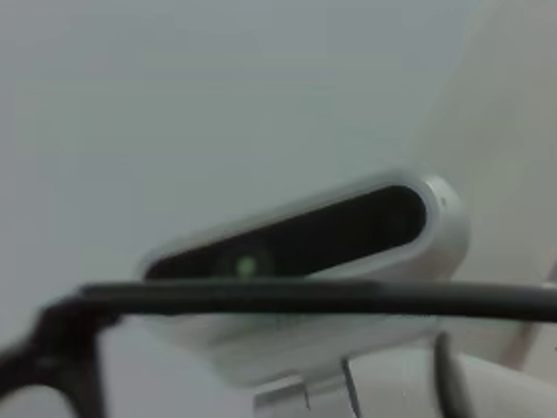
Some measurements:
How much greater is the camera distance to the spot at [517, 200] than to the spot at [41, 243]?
Around 102.4 centimetres, I think.
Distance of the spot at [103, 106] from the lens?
I'd say 74.2 centimetres.
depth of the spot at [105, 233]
Somewhere near 73.8 centimetres.
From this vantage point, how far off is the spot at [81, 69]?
74.3 centimetres from the camera.
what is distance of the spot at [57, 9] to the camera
I'd estimate 74.5 centimetres.
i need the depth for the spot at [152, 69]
It's 74.4 centimetres away.
